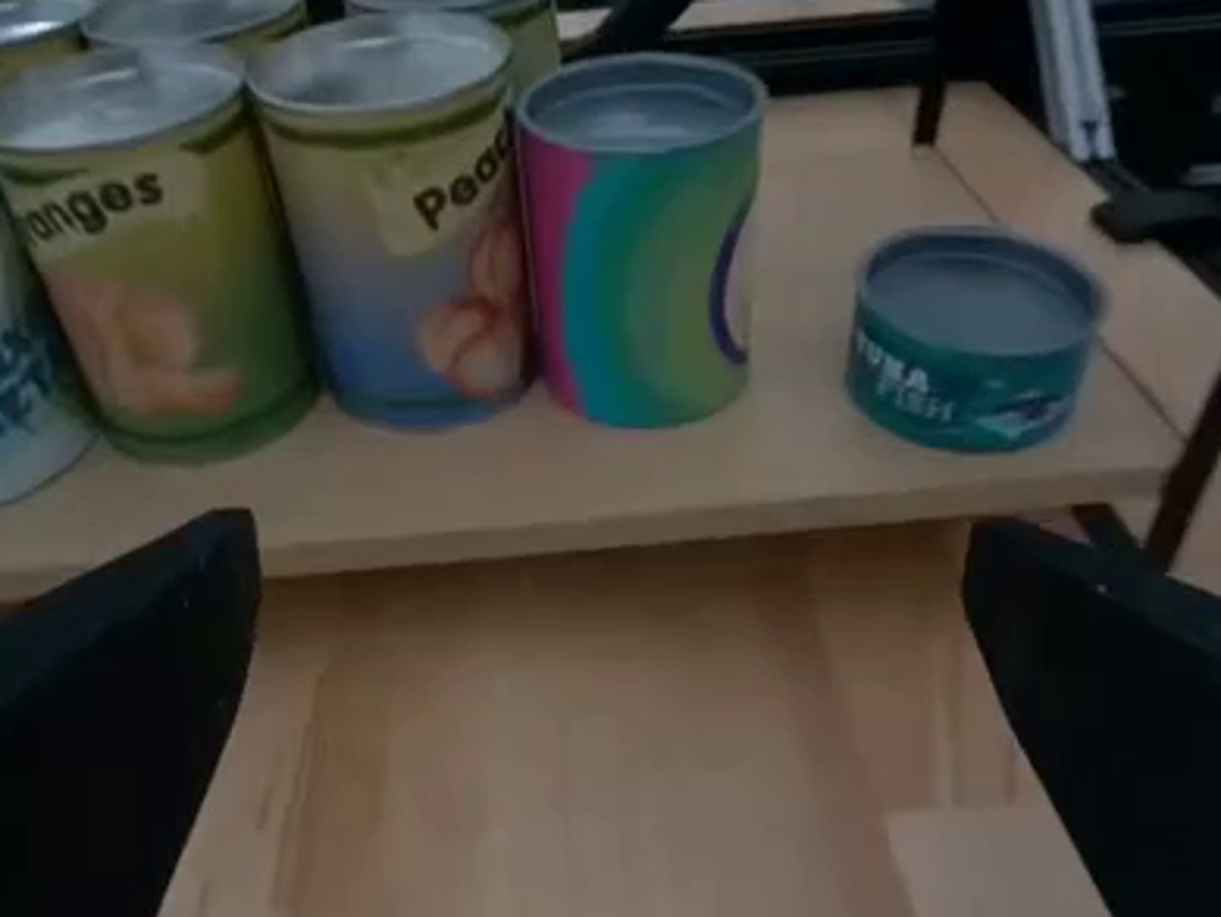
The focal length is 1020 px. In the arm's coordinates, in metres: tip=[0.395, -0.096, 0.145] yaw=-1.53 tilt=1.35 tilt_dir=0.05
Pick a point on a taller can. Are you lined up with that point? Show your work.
Taller can: at (383, 89)
Going straight down, the gripper lands: below the image
Gap right in the image ≈ -0.050 m
Gap up in the image ≈ 0.169 m
Image right, in the arm's axes = (cos(yaw), sin(yaw)) = (cos(-1.53), sin(-1.53)) = (0.041, -0.999)
Image up, in the arm's axes = (-sin(yaw), cos(yaw)) = (0.999, 0.041)
Move = gap right × image right + gap up × image up = -0.050 × (0.041, -0.999) + 0.169 × (0.999, 0.041) = (0.167, 0.057) m
Goal = tip + move = (0.395, -0.096) + (0.167, 0.057) = (0.562, -0.039) m
Distance to move = √(0.167² + 0.057²) = 0.176 m
Lined up (within 0.02 m)? 0.176 ≥ 0.02, so no
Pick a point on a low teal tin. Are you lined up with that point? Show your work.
Low teal tin: at (981, 305)
Going straight down, the gripper lands: below the image
Gap right in the image ≈ 0.107 m
Gap up in the image ≈ 0.167 m
Image right, in the arm's axes = (cos(yaw), sin(yaw)) = (cos(-1.53), sin(-1.53)) = (0.041, -0.999)
Image up, in the arm's axes = (-sin(yaw), cos(yaw)) = (0.999, 0.041)
Move = gap right × image right + gap up × image up = 0.107 × (0.041, -0.999) + 0.167 × (0.999, 0.041) = (0.171, -0.100) m
Goal = tip + move = (0.395, -0.096) + (0.171, -0.100) = (0.566, -0.196) m
Distance to move = √(0.171² + (-0.100)²) = 0.198 m
Lined up (within 0.02 m)? 0.198 ≥ 0.02, so no
